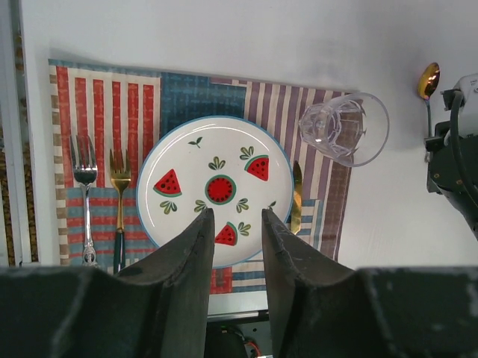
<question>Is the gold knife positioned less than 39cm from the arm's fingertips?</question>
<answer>yes</answer>
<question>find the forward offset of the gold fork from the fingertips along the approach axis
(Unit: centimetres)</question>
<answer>15.1</answer>
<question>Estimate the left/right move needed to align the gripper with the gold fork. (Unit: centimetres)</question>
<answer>left: 14.4</answer>
